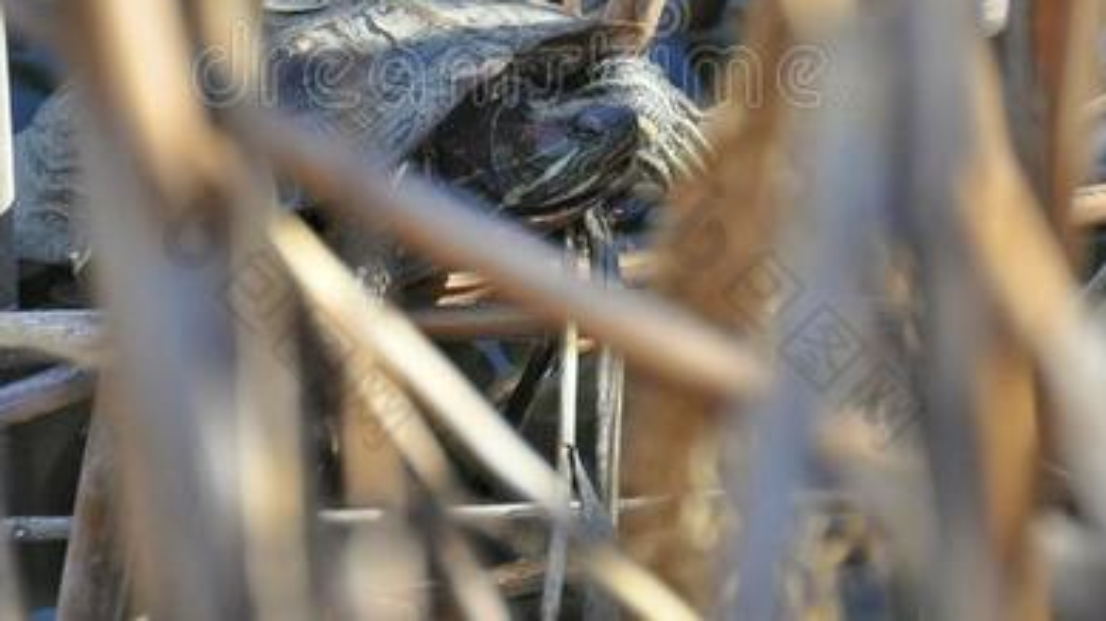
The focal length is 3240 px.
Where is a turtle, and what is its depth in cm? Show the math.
Position in the image: (429, 100)
Opposite edges: (21, 134), (684, 94)
Size in pixels = √((684 - 21)² + (134 - 94)²) = 664 px
True size ≈ 19.4 cm
Depth = focal length × true size / size in pixels = 3240 × 19.4 / 664 = 94.7 cm
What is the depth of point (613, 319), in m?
0.53
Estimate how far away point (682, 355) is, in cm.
53.1
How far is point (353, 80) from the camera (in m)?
0.94
